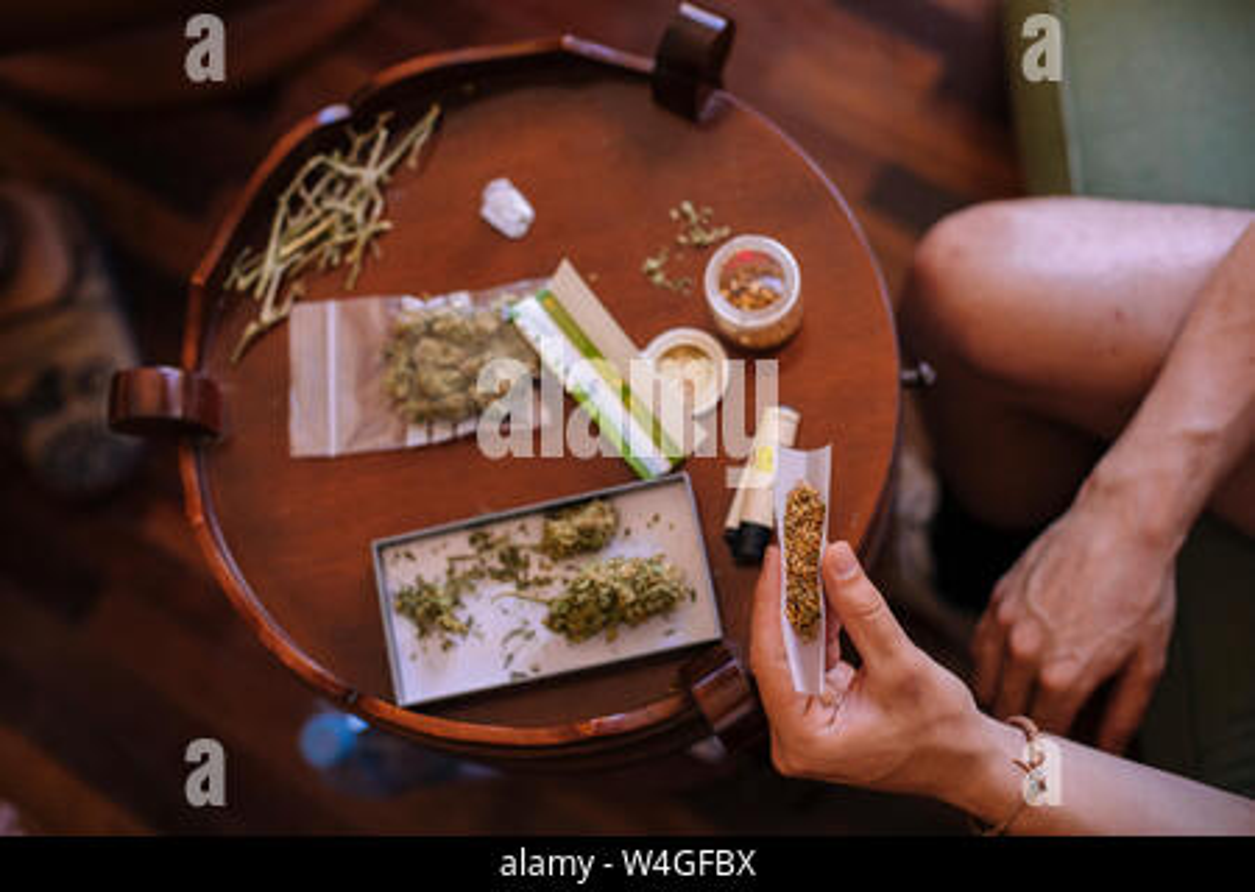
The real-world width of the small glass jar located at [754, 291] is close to 1.8 inches.
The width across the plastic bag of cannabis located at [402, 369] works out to 3.0 inches.
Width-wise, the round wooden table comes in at 15.3 inches.
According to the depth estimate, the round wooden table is 30.5 inches from the camera.
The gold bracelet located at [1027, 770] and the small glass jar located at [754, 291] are 10.1 inches apart.
